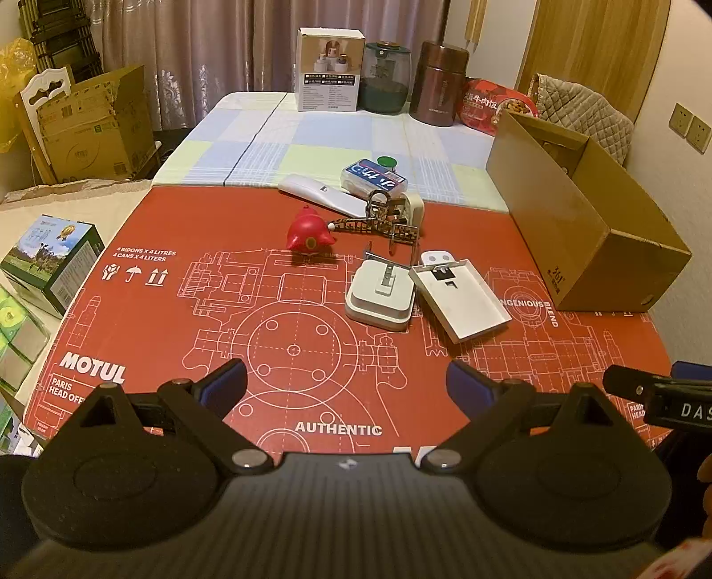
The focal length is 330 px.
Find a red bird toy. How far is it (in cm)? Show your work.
Position in the image: (307, 236)
Endpoints: (288, 228), (329, 232)
Apparent span = sqrt((329 - 288)^2 + (232 - 228)^2) = 41 px
Physical span: about 4.4 cm
Depth = focal length * physical span / apparent span = 330 * 4.4 / 41 = 35.4 cm
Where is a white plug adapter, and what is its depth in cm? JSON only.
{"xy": [381, 296], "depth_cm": 30.8}
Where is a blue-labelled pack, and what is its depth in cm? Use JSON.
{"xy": [374, 178], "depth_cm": 44.4}
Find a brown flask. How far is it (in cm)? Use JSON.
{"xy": [438, 85], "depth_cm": 61.6}
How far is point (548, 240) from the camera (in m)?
0.373
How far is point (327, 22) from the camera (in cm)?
120.1
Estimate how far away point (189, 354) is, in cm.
27.7
